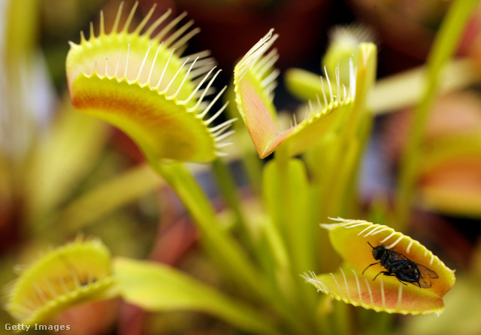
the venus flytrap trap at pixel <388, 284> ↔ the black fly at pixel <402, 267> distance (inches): 0.2
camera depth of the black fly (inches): 3.1
